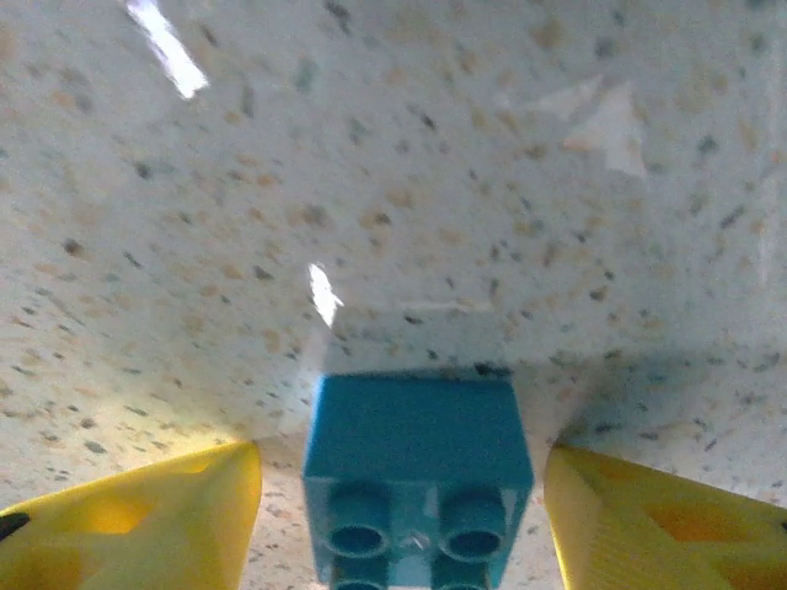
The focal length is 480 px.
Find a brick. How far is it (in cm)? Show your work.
Location: (418, 472)
Opposite edges: (303, 481), (533, 481)
Size in the image = 533 - 303 = 230 px
Actual size ≈ 3.1 cm
Depth = focal length × actual size / size in the image = 480 × 3.1 / 230 = 6.5 cm
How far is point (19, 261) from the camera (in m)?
0.068
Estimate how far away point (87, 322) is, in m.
0.075
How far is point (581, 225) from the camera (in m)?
0.063
